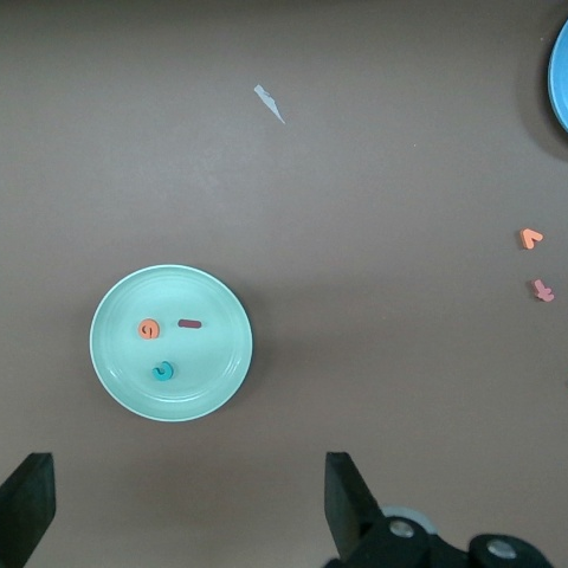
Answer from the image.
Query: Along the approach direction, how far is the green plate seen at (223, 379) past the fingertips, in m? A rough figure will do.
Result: ~0.41 metres
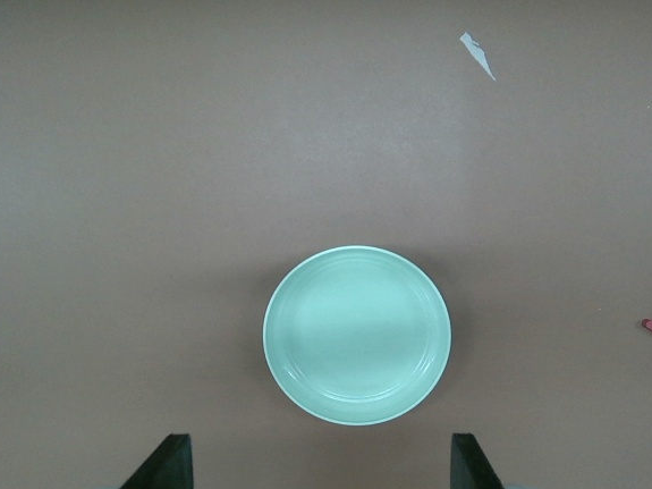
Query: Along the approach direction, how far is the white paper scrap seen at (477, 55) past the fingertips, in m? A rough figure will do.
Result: ~0.30 metres
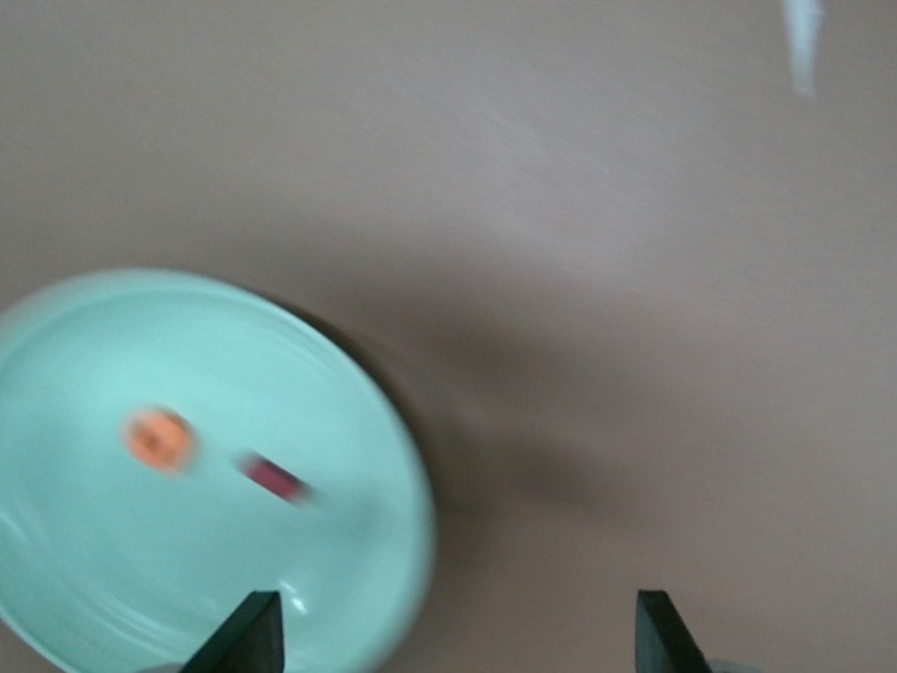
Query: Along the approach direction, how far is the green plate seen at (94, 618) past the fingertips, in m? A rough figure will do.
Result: ~0.10 metres
